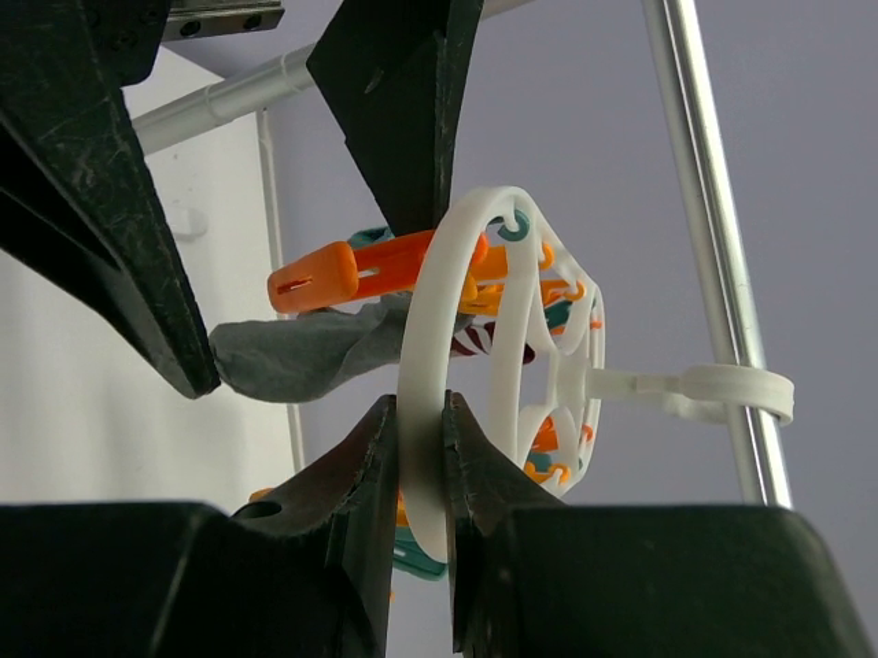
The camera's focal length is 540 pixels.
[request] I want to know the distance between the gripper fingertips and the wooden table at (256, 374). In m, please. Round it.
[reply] This image doesn't seem to have a wooden table in it.
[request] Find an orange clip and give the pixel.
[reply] (371, 267)
